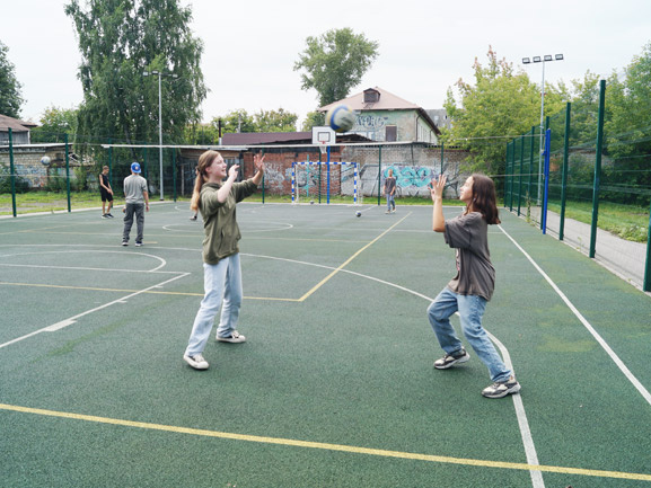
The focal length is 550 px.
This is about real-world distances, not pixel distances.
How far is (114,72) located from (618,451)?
36635 mm

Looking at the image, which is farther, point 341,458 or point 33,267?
point 33,267

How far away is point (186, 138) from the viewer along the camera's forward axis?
39213mm

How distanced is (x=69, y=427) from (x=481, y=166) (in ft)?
97.6

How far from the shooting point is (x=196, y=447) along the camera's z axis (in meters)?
3.40

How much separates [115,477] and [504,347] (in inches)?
148

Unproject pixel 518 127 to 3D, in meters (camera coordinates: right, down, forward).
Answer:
(10.83, -6.53, 31.25)

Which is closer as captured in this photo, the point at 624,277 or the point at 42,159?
the point at 624,277

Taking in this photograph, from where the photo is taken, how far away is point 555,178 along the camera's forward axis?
49.1 ft

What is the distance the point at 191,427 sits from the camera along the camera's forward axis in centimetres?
367

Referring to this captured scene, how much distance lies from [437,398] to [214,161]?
2.74m

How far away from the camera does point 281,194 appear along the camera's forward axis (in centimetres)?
3513

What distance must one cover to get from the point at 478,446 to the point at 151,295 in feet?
17.6

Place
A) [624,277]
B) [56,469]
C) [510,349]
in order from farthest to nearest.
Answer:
[624,277] > [510,349] > [56,469]

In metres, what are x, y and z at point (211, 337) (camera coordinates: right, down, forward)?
(-1.19, 0.97, 5.71)

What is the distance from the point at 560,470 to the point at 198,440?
7.13ft

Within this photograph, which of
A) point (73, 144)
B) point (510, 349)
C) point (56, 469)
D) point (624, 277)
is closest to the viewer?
point (56, 469)

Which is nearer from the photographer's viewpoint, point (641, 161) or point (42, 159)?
point (641, 161)

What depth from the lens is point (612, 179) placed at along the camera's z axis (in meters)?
10.3

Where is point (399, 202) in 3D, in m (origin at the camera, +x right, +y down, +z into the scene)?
(4.27, -2.40, 31.81)

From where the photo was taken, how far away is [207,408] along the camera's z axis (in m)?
3.98

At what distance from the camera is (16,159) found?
39849 millimetres

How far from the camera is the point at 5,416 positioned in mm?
3800
